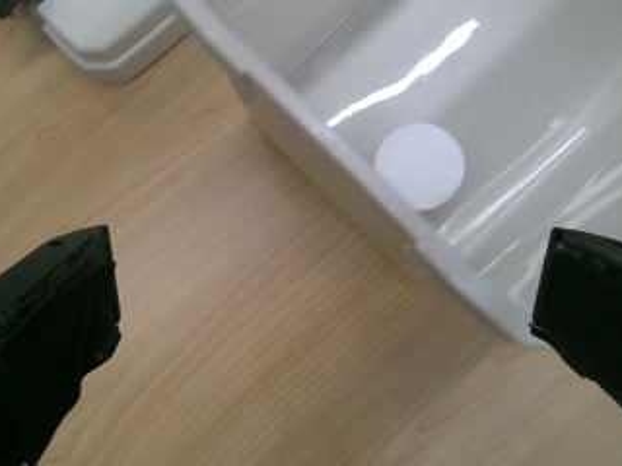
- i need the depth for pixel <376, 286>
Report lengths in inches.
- approximately 9.7 in
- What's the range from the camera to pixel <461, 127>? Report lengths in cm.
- approximately 25.3 cm
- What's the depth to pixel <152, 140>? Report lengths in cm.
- approximately 25.4 cm
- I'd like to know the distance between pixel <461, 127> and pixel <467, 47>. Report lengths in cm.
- approximately 5.0 cm
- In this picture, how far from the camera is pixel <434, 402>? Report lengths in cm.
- approximately 24.0 cm
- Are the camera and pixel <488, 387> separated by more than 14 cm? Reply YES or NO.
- YES
